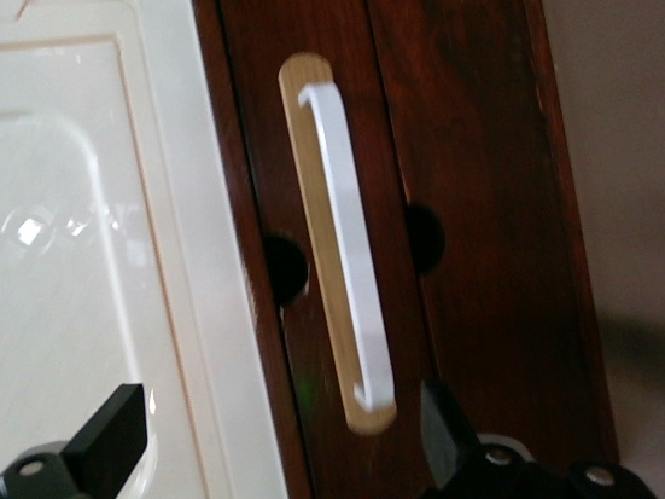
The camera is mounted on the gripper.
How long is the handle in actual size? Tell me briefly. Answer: 20.7 cm, roughly.
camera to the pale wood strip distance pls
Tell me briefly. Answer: 24.4 cm from the camera.
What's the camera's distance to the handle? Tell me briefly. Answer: About 21.9 cm from the camera.
